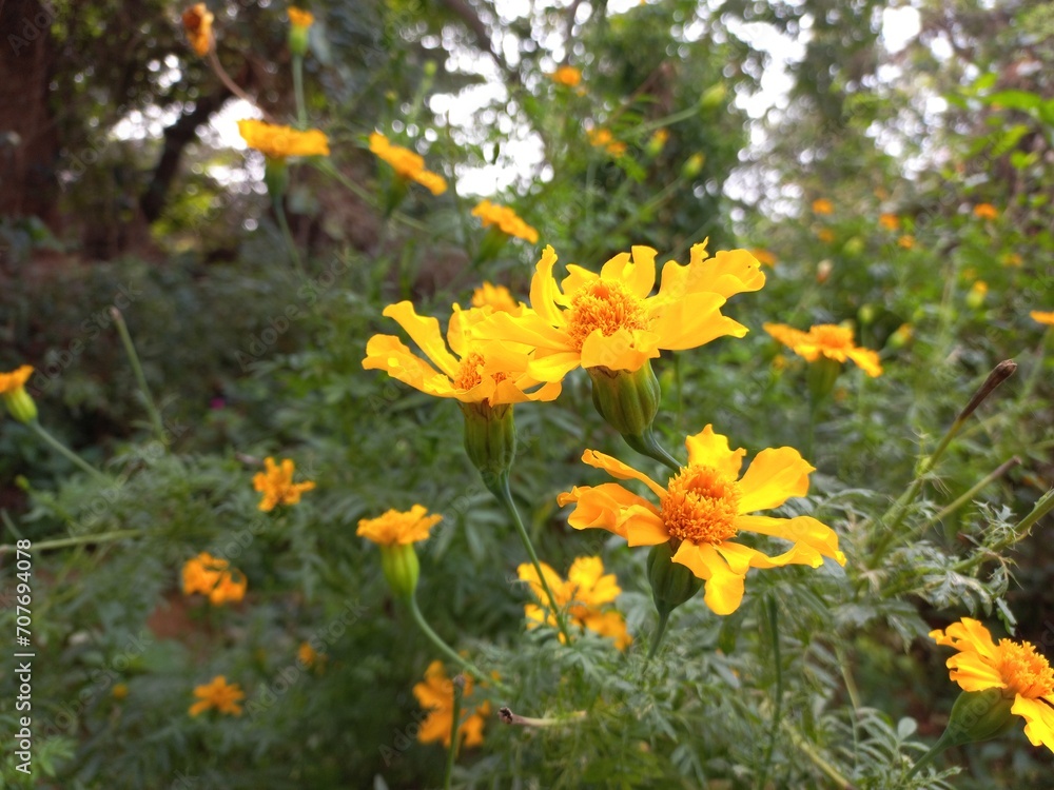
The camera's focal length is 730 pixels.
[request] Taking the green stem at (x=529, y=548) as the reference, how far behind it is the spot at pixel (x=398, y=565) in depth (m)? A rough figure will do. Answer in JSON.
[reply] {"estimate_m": 0.04}
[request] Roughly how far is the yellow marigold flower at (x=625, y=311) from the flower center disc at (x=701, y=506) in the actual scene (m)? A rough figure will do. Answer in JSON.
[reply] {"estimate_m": 0.04}
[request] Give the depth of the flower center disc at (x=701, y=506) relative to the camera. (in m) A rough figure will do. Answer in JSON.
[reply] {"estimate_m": 0.12}
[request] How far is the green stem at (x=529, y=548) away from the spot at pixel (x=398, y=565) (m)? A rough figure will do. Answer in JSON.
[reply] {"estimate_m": 0.05}
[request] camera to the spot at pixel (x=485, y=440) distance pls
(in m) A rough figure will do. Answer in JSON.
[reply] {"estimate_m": 0.13}
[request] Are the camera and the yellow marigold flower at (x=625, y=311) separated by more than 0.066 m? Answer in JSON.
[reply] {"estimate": true}
